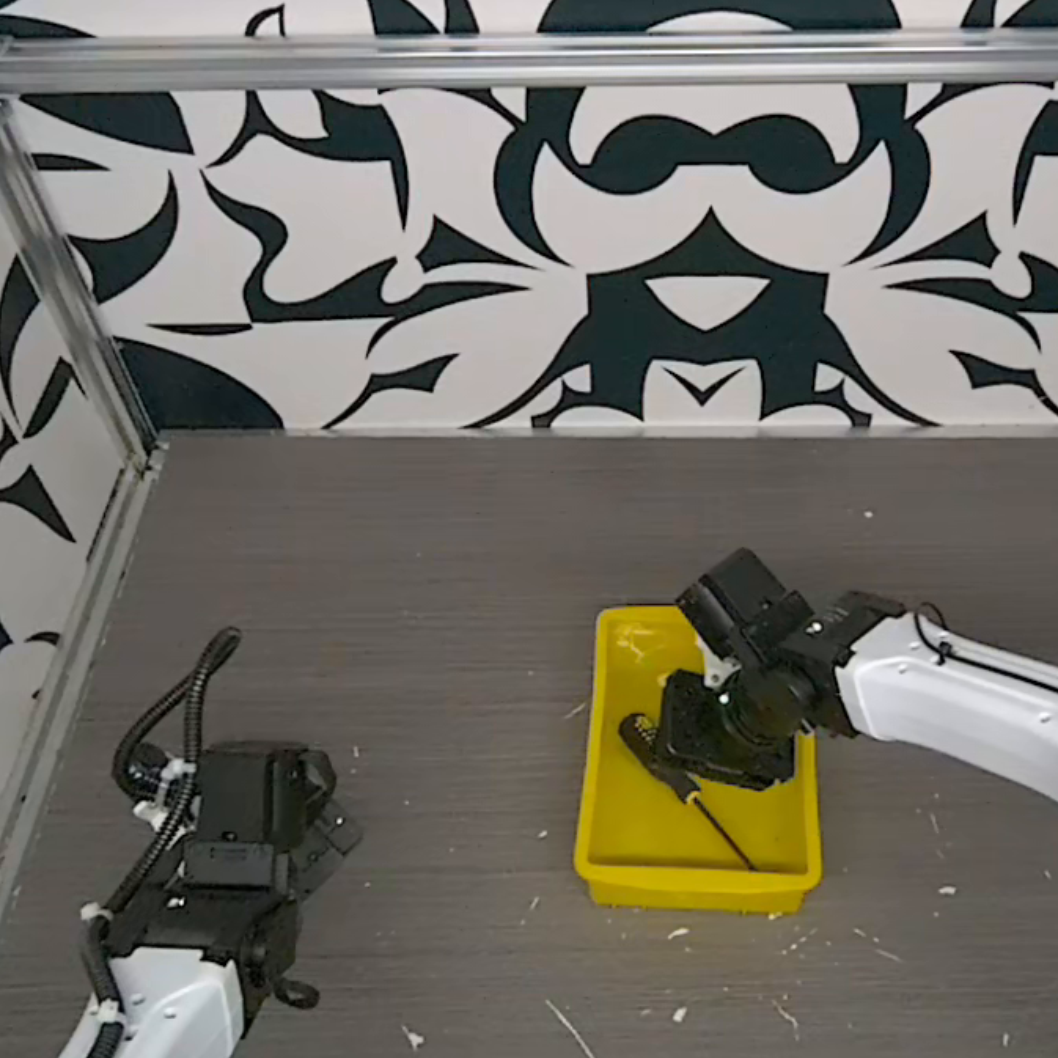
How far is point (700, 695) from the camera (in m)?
0.862
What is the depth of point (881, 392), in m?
1.251
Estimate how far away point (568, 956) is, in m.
0.889
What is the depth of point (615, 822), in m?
0.943
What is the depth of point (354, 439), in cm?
126.0
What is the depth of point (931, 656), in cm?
65.0
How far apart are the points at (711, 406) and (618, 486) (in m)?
0.131
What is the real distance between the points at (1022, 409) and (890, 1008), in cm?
66.3
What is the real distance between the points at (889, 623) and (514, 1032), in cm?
41.8
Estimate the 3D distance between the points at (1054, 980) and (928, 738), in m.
0.344
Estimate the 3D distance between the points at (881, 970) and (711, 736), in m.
0.229
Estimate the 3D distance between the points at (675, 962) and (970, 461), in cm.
61.6
